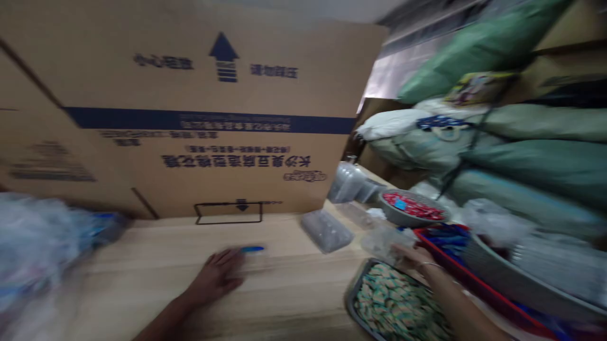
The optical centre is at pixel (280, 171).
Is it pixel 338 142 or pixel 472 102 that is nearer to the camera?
pixel 338 142

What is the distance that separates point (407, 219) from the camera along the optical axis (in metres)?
0.562

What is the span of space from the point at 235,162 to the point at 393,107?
146.1 cm

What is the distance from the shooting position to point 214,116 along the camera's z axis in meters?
0.348

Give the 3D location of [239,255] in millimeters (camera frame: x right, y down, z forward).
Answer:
(-119, 326, 437)

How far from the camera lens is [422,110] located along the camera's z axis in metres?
1.010

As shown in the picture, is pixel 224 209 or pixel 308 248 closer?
pixel 308 248

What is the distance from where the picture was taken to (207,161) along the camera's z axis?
17.05 inches

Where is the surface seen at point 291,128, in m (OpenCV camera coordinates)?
(0.029, -0.145, 0.385)

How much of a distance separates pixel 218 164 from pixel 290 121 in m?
0.256

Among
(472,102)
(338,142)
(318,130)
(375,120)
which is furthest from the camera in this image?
(375,120)

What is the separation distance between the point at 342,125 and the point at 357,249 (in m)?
0.510

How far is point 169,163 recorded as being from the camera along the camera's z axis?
1.365ft

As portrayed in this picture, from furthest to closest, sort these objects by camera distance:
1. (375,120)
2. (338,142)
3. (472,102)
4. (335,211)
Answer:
(375,120) > (472,102) > (335,211) > (338,142)

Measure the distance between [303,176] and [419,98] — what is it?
4.110 feet

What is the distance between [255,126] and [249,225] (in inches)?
18.53

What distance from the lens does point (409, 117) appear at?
3.301 feet

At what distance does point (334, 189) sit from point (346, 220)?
0.571 feet

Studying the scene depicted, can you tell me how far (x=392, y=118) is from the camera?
43.08 inches

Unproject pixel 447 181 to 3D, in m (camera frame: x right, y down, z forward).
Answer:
(0.905, 0.077, 0.815)

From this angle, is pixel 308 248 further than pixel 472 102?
No

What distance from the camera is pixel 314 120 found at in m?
0.378

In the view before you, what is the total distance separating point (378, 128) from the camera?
1.145 m
